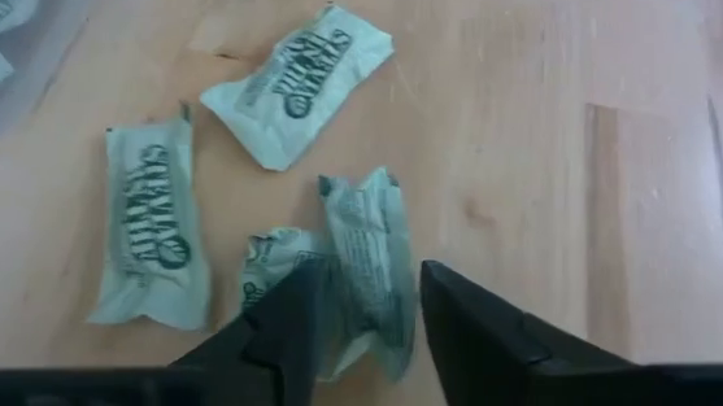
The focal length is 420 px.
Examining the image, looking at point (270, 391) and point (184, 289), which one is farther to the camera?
point (184, 289)

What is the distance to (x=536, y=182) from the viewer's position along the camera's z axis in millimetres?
130

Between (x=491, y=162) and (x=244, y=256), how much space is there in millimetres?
77

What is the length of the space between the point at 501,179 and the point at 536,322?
6.5 centimetres

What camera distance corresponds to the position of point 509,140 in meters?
0.134

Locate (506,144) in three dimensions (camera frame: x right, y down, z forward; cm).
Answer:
(4.5, -1.8, 13.3)

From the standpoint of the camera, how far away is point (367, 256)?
0.335ft

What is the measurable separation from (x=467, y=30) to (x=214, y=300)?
0.120m

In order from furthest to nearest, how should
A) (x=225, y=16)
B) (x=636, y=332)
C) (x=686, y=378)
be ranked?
(x=225, y=16), (x=636, y=332), (x=686, y=378)

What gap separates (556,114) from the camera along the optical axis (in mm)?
140

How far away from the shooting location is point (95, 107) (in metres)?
0.120

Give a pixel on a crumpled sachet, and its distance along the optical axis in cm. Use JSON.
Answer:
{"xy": [362, 258], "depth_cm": 10.2}

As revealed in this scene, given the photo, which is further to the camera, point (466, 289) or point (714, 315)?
point (714, 315)

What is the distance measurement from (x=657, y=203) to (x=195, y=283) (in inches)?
5.32

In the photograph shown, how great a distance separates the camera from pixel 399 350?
0.329 feet

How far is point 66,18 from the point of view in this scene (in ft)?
0.427

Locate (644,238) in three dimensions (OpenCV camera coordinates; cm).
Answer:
(8.3, 1.0, 12.8)

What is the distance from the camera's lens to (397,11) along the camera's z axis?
148 millimetres
